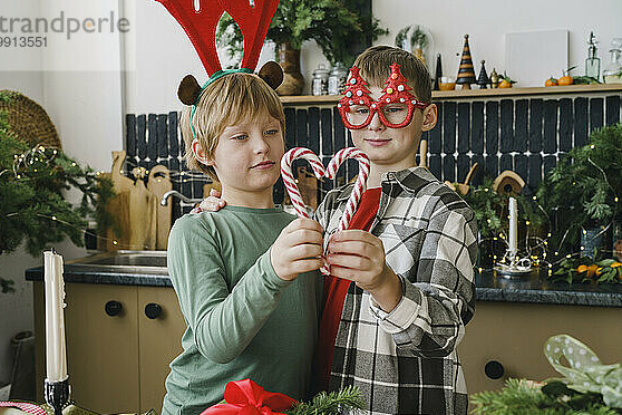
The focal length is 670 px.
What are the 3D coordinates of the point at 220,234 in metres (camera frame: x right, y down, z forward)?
(-0.14, 0.04, 1.04)

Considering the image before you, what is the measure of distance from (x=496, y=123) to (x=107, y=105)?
5.65 feet

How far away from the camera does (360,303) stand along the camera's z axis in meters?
1.15

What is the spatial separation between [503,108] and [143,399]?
174 cm

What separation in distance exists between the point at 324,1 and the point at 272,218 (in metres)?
1.68

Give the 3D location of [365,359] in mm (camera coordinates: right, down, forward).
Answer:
(91, 257, 1135)

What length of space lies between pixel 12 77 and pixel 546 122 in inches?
88.8

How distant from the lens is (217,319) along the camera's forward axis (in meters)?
0.91

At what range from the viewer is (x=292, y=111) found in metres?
2.89

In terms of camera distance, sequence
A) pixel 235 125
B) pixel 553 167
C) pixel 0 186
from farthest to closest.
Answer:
pixel 553 167 → pixel 0 186 → pixel 235 125

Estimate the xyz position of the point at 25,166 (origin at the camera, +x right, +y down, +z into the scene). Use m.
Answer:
(-1.06, -0.15, 2.49)

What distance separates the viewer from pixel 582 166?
7.65 ft

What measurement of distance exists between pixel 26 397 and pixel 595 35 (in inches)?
108

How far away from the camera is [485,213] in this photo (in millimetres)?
2352

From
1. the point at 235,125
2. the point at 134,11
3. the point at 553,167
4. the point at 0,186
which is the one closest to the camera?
the point at 235,125

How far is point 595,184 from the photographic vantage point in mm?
2291

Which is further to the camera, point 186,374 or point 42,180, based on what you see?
point 42,180

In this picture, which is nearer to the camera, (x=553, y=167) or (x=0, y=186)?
(x=0, y=186)

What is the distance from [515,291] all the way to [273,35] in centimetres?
140

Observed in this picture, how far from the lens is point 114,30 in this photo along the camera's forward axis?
3.07 m

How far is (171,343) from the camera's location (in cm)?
235

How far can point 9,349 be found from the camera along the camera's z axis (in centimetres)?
290
